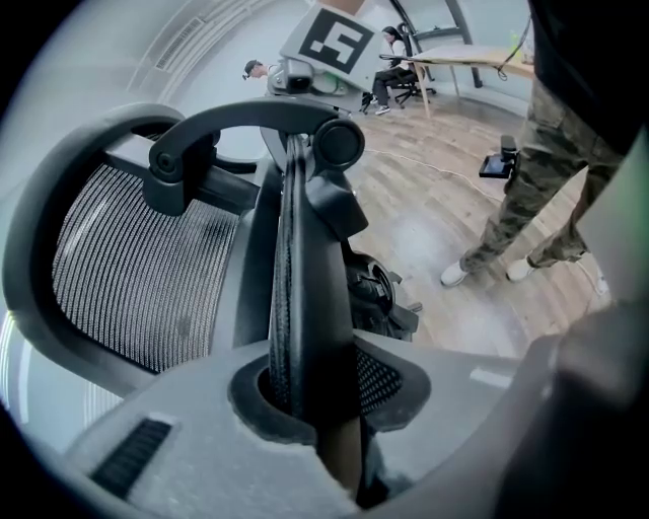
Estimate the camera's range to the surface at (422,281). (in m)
0.861 meters
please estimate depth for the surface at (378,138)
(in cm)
151.7 centimeters
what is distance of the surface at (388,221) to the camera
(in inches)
44.4 inches
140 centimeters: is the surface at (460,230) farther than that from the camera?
no
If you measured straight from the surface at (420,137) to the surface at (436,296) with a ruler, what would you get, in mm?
1544 millimeters
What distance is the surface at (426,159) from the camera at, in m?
1.064 meters
